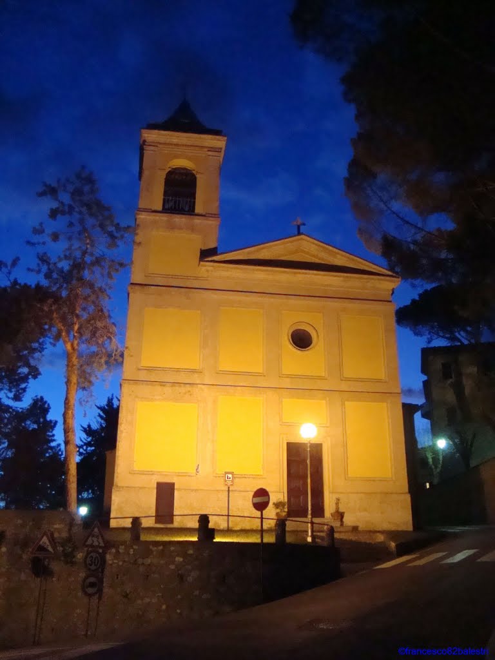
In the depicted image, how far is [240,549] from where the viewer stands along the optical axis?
43.6ft

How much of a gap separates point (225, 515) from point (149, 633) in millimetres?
5833

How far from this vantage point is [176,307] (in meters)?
20.9

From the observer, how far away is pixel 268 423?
19.9 meters

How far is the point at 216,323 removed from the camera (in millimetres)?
20844

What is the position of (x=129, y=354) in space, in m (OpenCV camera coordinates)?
(-3.84, 0.78, 20.06)

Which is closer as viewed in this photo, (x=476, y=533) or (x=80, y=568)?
(x=80, y=568)

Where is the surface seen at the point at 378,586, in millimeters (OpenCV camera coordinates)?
(2390, 4679, 11258)

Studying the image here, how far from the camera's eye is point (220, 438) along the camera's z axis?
19547mm

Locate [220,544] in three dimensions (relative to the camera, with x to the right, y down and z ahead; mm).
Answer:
(-579, 4653, 13375)

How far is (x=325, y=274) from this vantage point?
21891mm

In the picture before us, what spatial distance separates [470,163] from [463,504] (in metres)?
18.8

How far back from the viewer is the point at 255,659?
717 centimetres

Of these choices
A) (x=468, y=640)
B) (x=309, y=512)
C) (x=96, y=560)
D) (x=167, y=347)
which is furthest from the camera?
(x=167, y=347)

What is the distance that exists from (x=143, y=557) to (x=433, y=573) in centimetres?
610

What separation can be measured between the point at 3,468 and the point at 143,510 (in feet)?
84.9

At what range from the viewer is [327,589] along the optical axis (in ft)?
40.5

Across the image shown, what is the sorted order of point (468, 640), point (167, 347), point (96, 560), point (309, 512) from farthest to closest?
point (167, 347), point (309, 512), point (96, 560), point (468, 640)

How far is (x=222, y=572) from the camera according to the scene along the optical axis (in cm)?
1316

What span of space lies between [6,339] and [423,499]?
21.0 m

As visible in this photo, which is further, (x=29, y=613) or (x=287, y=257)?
(x=287, y=257)

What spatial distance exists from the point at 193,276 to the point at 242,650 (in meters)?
15.1
